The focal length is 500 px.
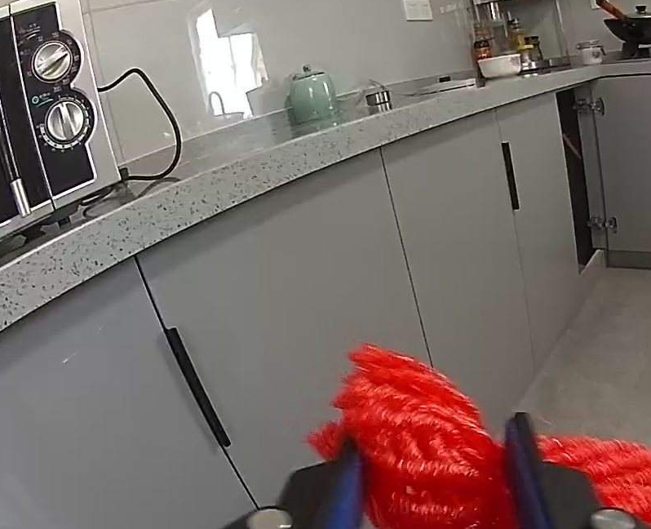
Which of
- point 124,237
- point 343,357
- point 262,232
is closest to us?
point 124,237

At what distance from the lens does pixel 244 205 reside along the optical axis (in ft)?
1.821

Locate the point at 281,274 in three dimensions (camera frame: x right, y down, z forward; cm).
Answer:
(-5.2, 1.2, 59.7)

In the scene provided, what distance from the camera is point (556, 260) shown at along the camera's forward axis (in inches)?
49.09

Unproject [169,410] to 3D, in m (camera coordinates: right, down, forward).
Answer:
(-0.167, 0.145, 0.492)

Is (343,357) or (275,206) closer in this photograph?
(275,206)

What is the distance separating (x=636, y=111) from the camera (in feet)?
4.681

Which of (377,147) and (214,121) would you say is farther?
(214,121)

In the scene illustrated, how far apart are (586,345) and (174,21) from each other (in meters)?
1.417

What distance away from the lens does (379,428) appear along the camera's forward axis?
117 millimetres

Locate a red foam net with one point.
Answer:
(433,486)

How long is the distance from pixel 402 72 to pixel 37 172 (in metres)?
1.423

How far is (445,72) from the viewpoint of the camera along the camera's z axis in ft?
6.015

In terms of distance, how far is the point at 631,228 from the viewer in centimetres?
160.2

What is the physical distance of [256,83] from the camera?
1260mm

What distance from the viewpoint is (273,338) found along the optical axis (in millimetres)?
589

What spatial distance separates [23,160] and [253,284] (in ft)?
1.003

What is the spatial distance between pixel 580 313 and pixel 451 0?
53.92 inches
